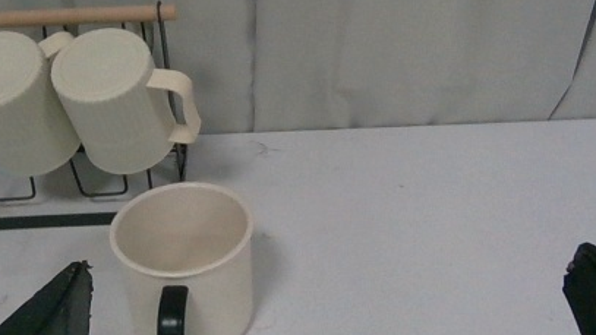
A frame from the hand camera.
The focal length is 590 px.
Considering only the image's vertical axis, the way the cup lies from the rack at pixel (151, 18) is down.
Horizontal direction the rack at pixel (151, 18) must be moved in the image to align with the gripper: right.
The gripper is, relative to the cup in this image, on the right.
